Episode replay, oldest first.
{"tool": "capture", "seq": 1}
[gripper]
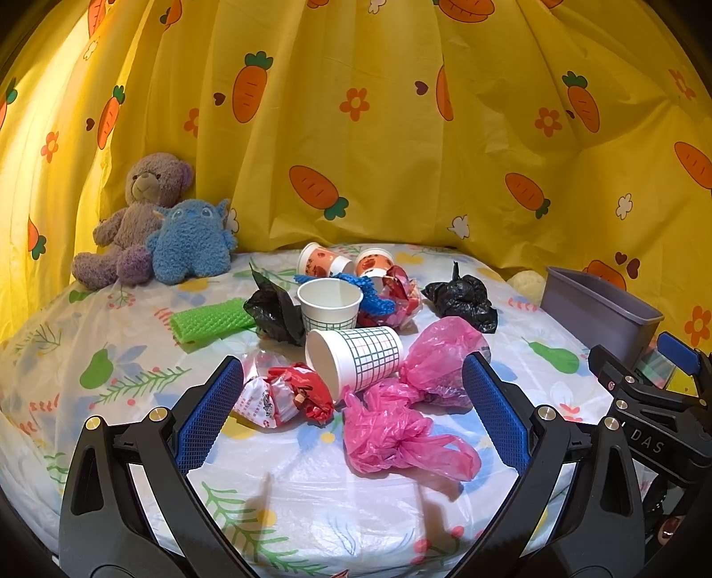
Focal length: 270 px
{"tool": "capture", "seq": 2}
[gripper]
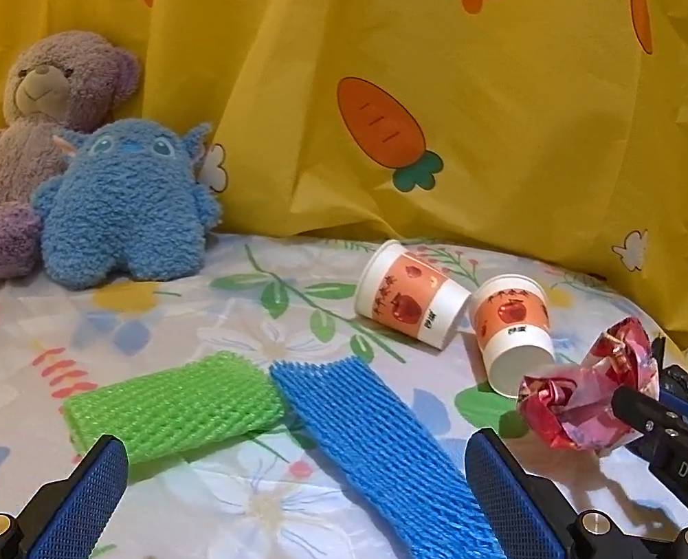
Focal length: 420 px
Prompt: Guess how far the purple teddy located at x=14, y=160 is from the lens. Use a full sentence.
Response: The purple teddy located at x=14, y=160 appears at a camera distance of 0.383 metres.

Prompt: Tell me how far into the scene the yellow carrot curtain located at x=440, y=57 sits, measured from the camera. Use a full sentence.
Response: The distance between the lens and the yellow carrot curtain located at x=440, y=57 is 0.442 metres.

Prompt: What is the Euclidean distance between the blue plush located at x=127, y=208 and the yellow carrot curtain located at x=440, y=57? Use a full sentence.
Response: The real-world distance between the blue plush located at x=127, y=208 and the yellow carrot curtain located at x=440, y=57 is approximately 0.386 metres.

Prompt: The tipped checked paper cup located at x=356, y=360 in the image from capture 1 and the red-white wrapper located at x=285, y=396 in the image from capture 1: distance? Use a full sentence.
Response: The straight-line distance between the tipped checked paper cup located at x=356, y=360 in the image from capture 1 and the red-white wrapper located at x=285, y=396 in the image from capture 1 is 0.066 metres.

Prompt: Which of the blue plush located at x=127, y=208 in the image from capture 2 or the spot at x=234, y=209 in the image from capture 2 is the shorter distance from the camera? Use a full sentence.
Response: For the blue plush located at x=127, y=208 in the image from capture 2 versus the spot at x=234, y=209 in the image from capture 2, closer to the camera is the blue plush located at x=127, y=208 in the image from capture 2.

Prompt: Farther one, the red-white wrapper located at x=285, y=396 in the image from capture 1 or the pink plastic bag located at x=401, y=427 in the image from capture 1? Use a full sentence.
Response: From the camera's viewpoint, the farther of the red-white wrapper located at x=285, y=396 in the image from capture 1 and the pink plastic bag located at x=401, y=427 in the image from capture 1 is the red-white wrapper.

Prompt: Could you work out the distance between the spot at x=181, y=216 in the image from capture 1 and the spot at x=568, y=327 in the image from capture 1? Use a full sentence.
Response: Between the spot at x=181, y=216 in the image from capture 1 and the spot at x=568, y=327 in the image from capture 1, the distance is 0.759 metres.

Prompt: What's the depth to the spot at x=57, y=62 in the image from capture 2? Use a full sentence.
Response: The spot at x=57, y=62 in the image from capture 2 is at a depth of 0.382 metres.

